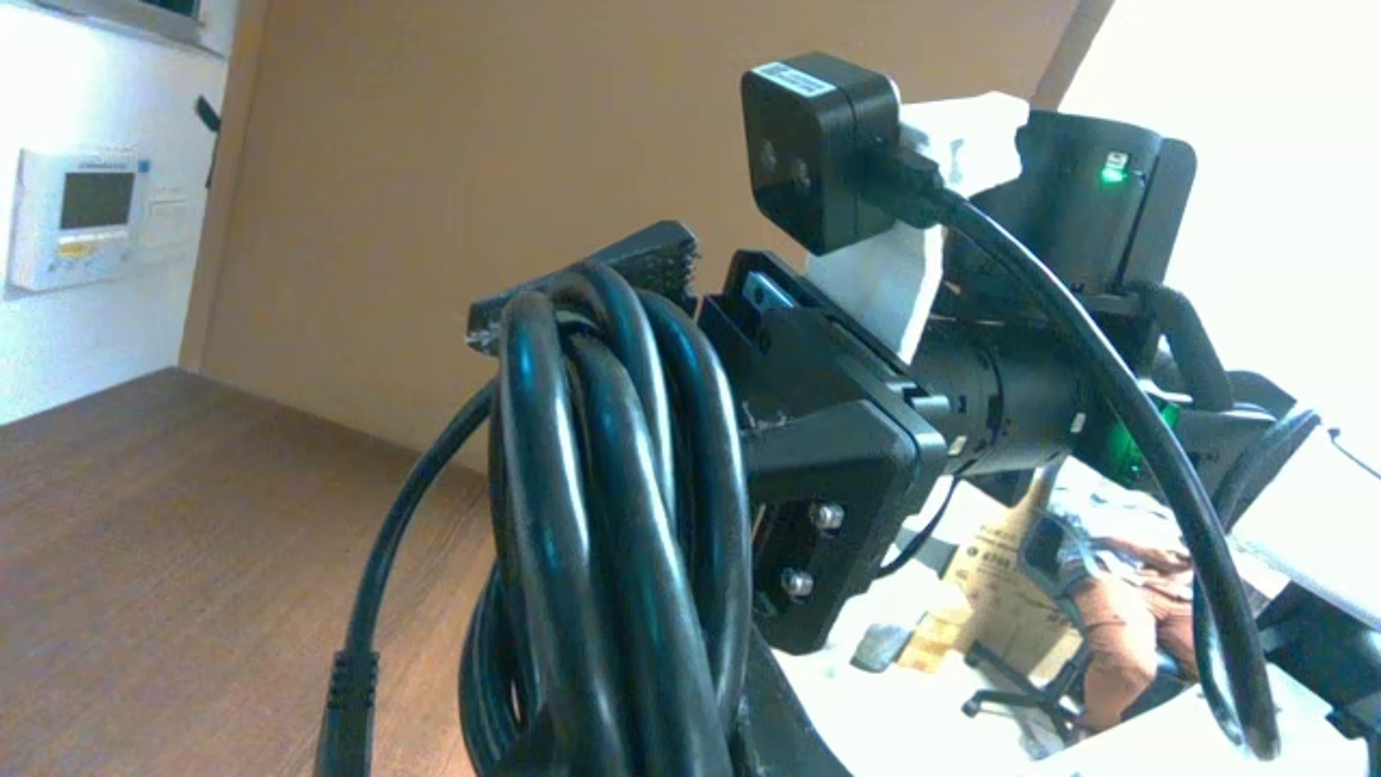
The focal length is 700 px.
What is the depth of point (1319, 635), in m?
0.361
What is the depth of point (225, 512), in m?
0.649
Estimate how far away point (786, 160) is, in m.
0.187
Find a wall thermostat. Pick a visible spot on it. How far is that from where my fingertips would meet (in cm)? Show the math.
Where the fingertips would meet: at (684, 638), depth ≈ 9.5 cm
Wall thermostat: at (78, 191), depth ≈ 62.2 cm
Forward = object depth − fingertip depth = 62.2 − 9.5 = 52.7 cm
Right of the fingertips ≈ -54.9 cm
Down from the fingertips ≈ -21.2 cm
Straight-line distance = √(forward² + right² + down²) = √(52.7² + (-54.9)² + (-21.2)²) = 79.0 cm
